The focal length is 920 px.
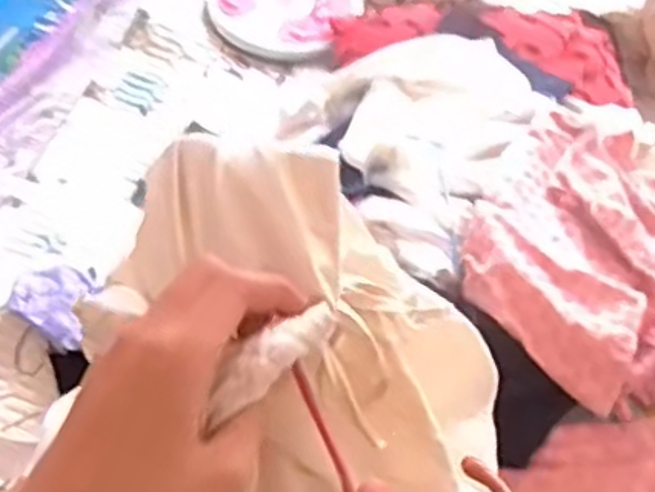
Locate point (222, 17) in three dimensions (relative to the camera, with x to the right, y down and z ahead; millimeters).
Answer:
(-170, -371, 1521)

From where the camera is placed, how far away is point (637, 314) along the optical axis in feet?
3.01

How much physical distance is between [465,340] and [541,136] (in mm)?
475

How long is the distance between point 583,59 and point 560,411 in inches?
25.33

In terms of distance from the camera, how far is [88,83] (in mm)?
1433

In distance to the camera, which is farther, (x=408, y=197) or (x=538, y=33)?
(x=538, y=33)

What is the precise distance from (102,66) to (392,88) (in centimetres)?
48.5

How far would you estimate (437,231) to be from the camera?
0.99 meters

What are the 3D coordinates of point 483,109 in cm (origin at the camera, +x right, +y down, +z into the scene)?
(20.3, -17.7, 119.0)

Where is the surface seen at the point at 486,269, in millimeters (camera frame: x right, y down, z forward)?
(162, 24, 924)

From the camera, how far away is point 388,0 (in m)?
1.56

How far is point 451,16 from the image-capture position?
141.2 centimetres

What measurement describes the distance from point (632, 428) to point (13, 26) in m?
1.69

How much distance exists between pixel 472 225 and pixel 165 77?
674 mm

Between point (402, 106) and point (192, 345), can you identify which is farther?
point (402, 106)

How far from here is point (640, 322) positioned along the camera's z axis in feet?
2.99

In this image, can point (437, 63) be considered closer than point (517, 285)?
No

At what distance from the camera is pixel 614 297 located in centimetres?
93.3

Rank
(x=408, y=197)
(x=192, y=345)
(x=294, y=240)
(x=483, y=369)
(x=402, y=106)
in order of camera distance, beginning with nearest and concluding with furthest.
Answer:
(x=192, y=345), (x=294, y=240), (x=483, y=369), (x=408, y=197), (x=402, y=106)

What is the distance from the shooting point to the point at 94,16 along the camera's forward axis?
1510mm

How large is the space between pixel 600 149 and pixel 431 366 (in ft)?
1.83

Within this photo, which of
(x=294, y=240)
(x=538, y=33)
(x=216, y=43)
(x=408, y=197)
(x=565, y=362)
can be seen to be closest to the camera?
(x=294, y=240)

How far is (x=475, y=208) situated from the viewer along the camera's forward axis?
1.00 m
